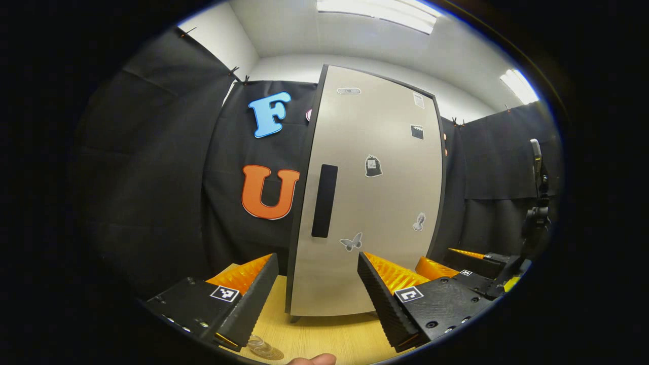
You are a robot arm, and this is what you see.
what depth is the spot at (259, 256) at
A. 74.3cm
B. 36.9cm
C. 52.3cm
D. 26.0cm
A
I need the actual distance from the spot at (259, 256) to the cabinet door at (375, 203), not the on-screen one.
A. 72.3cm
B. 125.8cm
A
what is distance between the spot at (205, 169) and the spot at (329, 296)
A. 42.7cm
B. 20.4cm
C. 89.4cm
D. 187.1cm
C
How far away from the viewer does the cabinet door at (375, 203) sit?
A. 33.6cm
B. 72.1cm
A
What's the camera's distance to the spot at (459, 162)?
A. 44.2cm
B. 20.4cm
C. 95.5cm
C
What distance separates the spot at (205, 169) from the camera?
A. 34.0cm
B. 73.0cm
B
